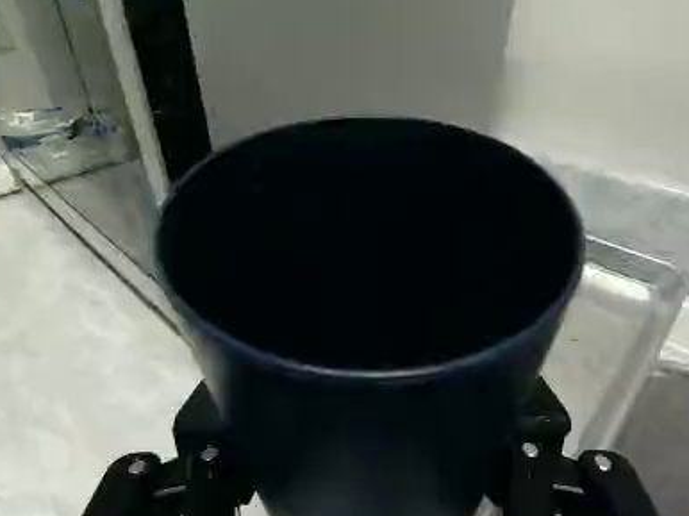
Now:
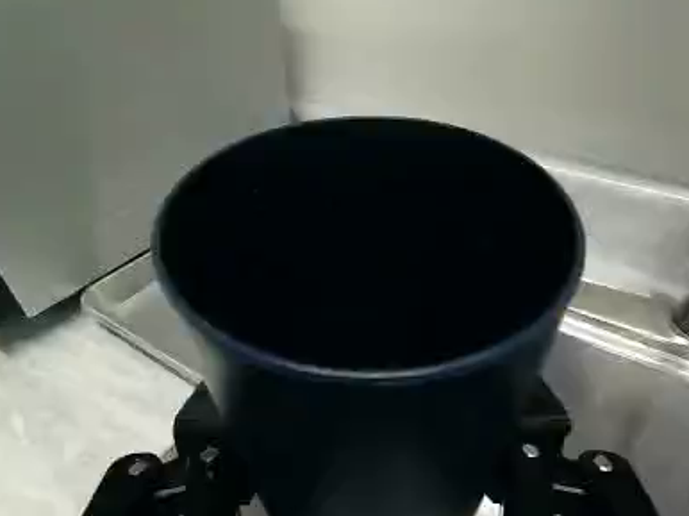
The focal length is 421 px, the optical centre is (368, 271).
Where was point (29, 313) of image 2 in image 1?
hidden
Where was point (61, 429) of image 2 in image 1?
hidden
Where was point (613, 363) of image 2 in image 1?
out of view
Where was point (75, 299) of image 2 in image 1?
hidden
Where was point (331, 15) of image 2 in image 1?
[548, 43]
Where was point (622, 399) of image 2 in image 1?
out of view
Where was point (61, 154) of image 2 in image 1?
hidden
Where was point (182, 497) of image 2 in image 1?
on the gripper
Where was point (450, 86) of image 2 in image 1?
out of view
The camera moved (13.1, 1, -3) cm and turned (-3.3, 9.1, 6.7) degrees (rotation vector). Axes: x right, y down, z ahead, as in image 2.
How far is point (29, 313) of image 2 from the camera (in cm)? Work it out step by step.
Same point in image 1: hidden, so can't triangulate
Depth ~ 31.9 cm
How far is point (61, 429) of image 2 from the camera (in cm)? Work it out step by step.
Same point in image 1: hidden, so can't triangulate
Depth ~ 27.9 cm
